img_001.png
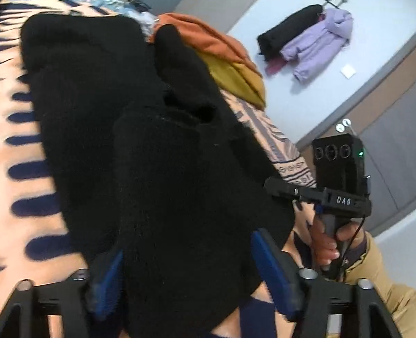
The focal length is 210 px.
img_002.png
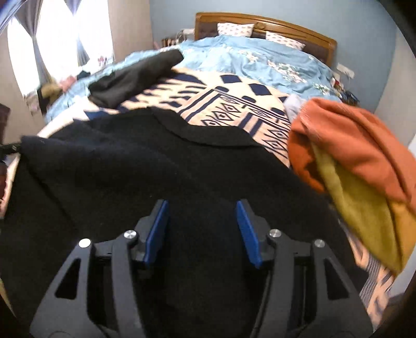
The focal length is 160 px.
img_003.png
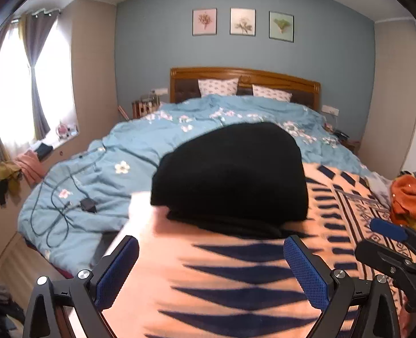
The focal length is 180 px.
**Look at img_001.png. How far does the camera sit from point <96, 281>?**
Estimated at 6.4 cm.

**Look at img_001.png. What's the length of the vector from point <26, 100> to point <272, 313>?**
About 30.8 cm, straight-line.

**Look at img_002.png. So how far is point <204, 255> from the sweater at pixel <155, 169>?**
Just about 9.4 cm.

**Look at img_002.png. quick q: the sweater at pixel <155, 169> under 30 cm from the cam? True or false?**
true

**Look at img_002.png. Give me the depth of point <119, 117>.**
23.4 cm, roughly.

